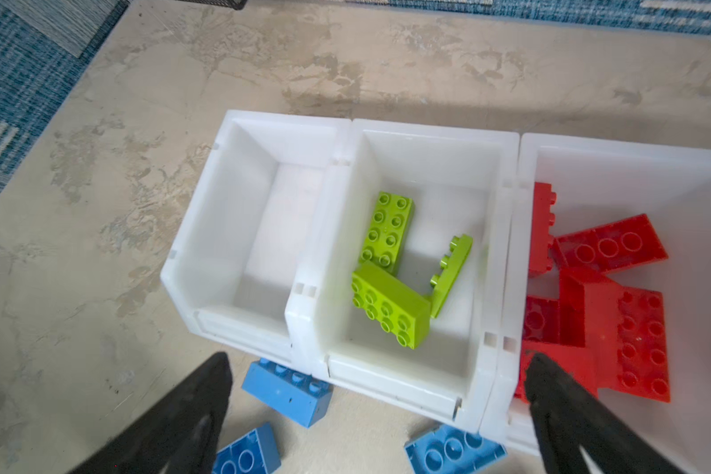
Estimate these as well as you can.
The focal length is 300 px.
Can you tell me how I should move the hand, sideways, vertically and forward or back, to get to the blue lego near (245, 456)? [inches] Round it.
left 4, then down 7, then forward 3
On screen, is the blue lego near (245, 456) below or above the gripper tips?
below
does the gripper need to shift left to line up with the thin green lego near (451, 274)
no
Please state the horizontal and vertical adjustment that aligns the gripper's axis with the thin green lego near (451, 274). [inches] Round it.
right 2, then down 2
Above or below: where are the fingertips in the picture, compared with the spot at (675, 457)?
above
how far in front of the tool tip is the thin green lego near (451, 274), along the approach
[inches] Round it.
5
